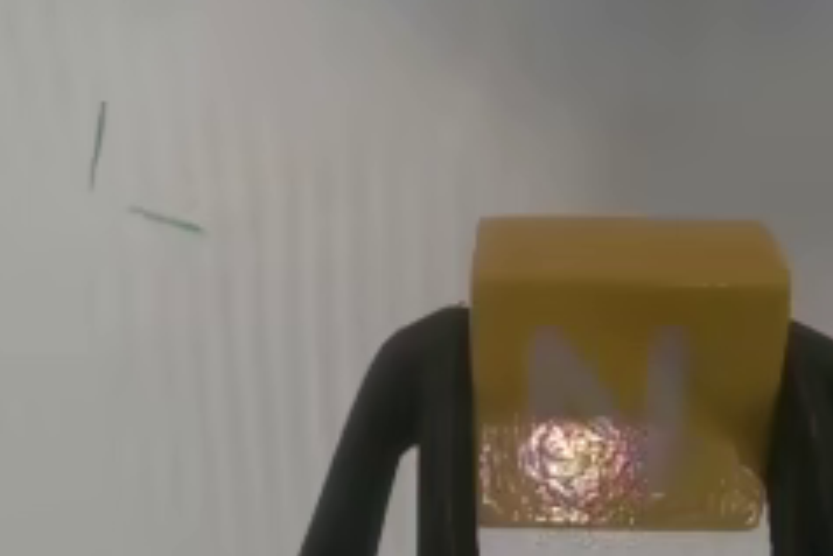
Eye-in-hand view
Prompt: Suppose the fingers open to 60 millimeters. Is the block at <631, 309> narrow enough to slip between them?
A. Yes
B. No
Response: A.

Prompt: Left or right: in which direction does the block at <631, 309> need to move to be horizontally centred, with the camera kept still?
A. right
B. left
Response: B.

